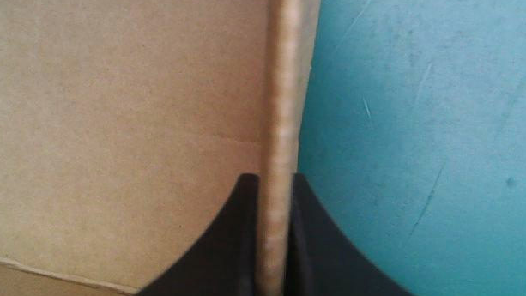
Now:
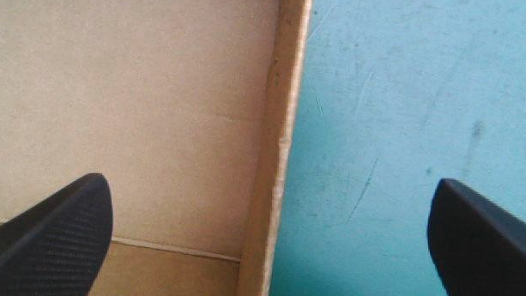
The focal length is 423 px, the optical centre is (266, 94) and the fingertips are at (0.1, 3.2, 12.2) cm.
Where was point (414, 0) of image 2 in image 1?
out of view
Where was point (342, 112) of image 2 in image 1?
[396, 113]
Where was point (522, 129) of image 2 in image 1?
out of view
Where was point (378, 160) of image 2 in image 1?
[444, 168]
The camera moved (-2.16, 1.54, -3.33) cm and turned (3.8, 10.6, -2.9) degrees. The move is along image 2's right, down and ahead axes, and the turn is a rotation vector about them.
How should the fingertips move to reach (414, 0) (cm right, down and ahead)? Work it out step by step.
Same point in image 1: out of view, so can't triangulate
Depth ≈ 25.2 cm
Right of the camera = (x - centre x) · depth / focal length = (414 - 266) · 25.2 / 423 = 8.8 cm
Down from the camera = (y - centre y) · depth / focal length = (0 - 94) · 25.2 / 423 = -5.6 cm
Offset = (right, down, depth) - fingertips = (8.8, -5.6, 25.2) - (0.1, 3.2, 12.2) = (8.7, -8.8, 13.0) cm
Between the fingers? no
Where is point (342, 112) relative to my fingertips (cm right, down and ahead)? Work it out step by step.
Same point in image 1: (396, 113)
Lens distortion: small
With the camera's turn undone = (396, 113) rotated by (-3.8, -10.6, 2.9) degrees = (313, 144)
Shift in y = 144 - 112 = 32 px
Pixels from centre = 144 - 94 = 50 px
Depth = (focal length · move down - pixels from centre · move ahead) / shift = (423 · 1.54 - 50 · (-3.33)) / 32 = (651.42 - (-166.5)) / 32 = 817.92 / 32 = 25.6 cm
Right of the camera = (x - centre x) · depth / focal length = (342 - 266) · 25.6 / 423 = 4.6 cm
Down from the camera = (y - centre y) · depth / focal length = (112 - 94) · 25.6 / 423 = 1.1 cm
Offset = (right, down, depth) - fingertips = (4.6, 1.1, 25.6) - (0.1, 3.2, 12.2) = (4.5, -2.1, 13.4) cm
Between the fingers? no
